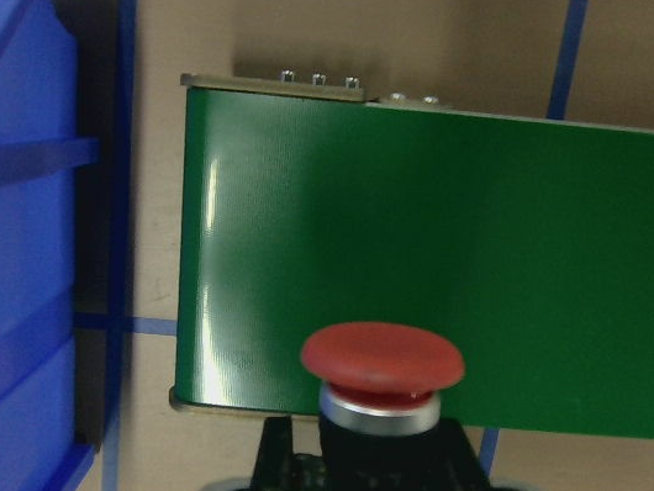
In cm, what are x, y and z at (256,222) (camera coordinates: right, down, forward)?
(-3.0, -1.0, 24.2)

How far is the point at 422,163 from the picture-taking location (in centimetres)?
23.7

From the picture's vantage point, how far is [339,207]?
9.48 inches

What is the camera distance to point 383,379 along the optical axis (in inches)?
5.27

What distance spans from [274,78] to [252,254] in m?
0.101

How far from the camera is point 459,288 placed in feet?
0.821

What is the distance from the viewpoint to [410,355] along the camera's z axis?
14.1 centimetres

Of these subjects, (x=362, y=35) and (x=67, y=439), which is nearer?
(x=362, y=35)

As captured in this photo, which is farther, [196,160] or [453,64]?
[453,64]

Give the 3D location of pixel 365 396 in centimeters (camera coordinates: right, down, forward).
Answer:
(0.9, 3.6, 13.6)

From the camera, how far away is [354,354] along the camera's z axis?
141 millimetres

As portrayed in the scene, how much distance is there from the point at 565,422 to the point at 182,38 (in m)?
0.262

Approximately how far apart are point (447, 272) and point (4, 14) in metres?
0.201

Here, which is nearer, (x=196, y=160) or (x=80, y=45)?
(x=196, y=160)

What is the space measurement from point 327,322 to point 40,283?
141 mm

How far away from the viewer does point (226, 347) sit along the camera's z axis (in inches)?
9.99

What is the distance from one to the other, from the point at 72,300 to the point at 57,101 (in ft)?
0.360

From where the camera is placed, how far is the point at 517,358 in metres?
0.258

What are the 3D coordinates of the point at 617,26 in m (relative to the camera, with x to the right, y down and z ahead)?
(0.147, -0.111, 0.290)

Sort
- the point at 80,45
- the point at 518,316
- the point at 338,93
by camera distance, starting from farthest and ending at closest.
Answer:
the point at 80,45 > the point at 518,316 > the point at 338,93

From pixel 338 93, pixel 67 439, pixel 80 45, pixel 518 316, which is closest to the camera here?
pixel 338 93

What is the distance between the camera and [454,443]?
0.133 metres

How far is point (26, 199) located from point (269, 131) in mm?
114
